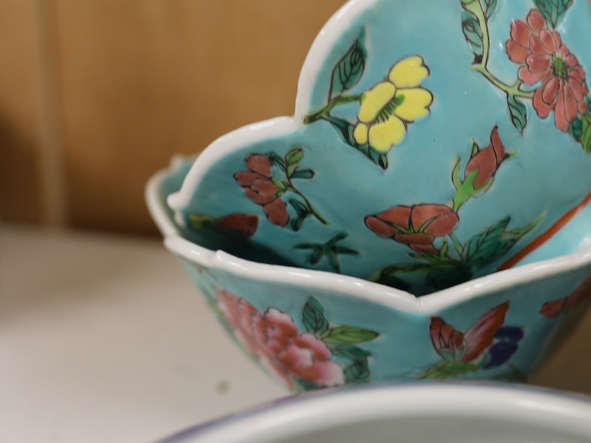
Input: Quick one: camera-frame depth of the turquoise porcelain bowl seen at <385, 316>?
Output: 11.0 inches
